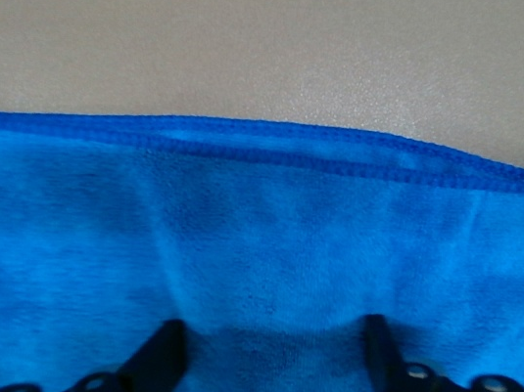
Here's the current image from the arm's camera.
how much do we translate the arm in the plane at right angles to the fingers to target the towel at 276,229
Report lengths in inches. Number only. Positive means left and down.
-0.1, -1.9
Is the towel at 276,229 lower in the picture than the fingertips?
no
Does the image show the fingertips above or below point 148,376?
above
